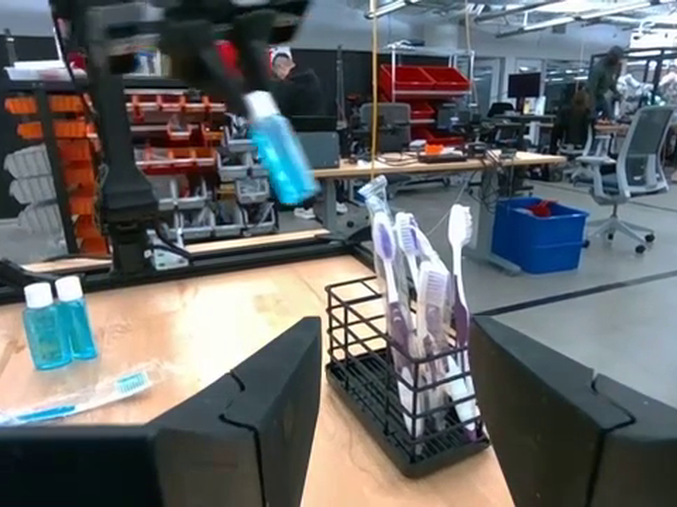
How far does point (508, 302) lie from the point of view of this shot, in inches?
Roughly 98.0in.
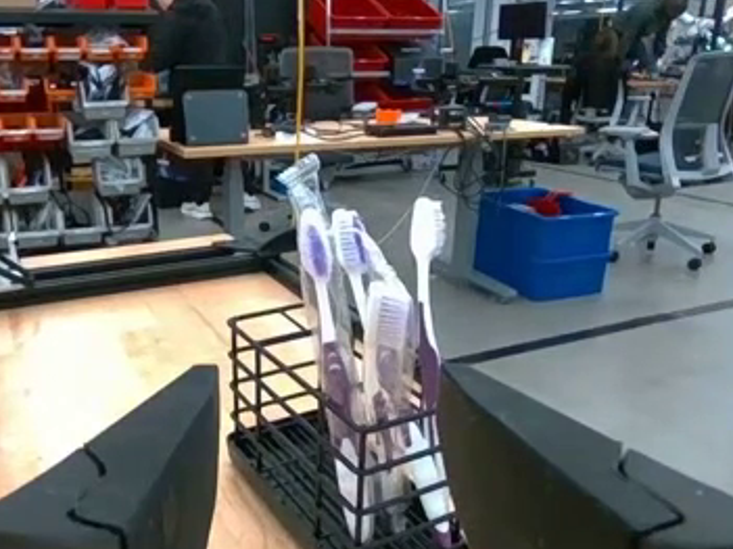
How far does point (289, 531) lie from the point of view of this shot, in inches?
Roughly 14.9in.
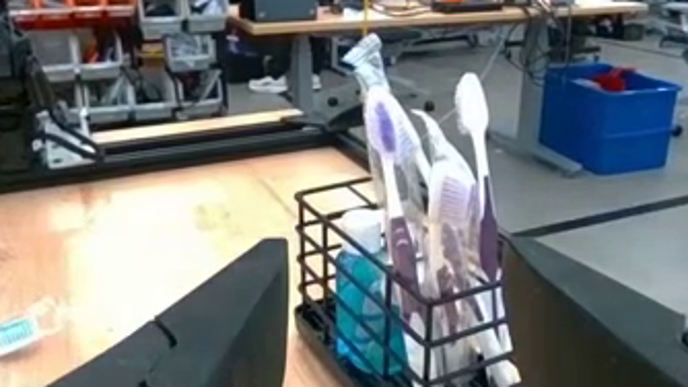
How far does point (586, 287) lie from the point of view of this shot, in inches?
Roughly 3.4in.
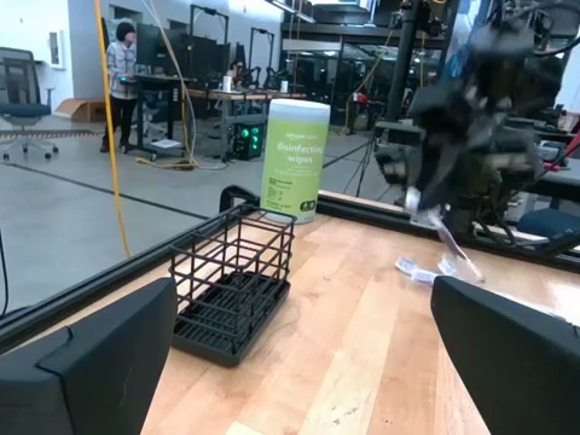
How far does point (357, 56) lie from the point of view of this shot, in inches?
Roughly 180.0in.
